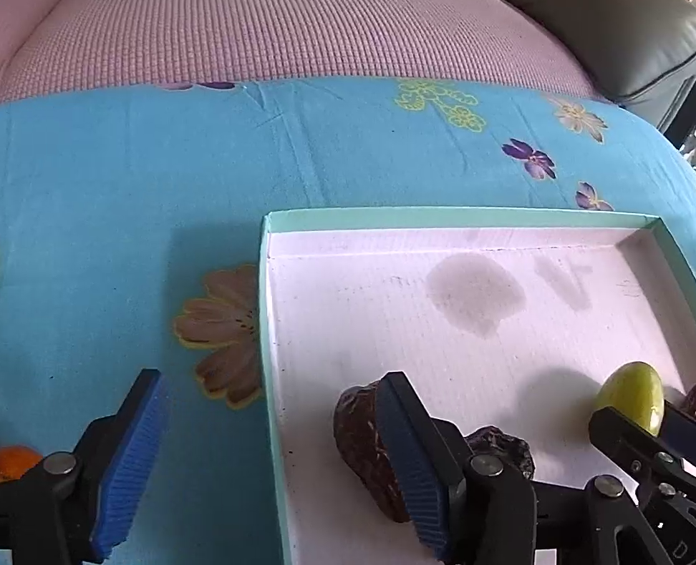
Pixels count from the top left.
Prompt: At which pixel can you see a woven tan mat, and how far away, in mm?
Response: not in view

Prompt: Please compute the straight-line distance between point (x=316, y=321) and point (x=423, y=166). Measure in mm. Number only.
Response: 137

Prompt: Where along the depth axis is the dark dried date seen at (x=358, y=431), counting from the camera, in mm? Number only.
Response: 144

Prompt: From the camera's point of view, is the flowered blue cloth seen at (x=82, y=202) or point (x=551, y=563) farther away?
Response: flowered blue cloth seen at (x=82, y=202)

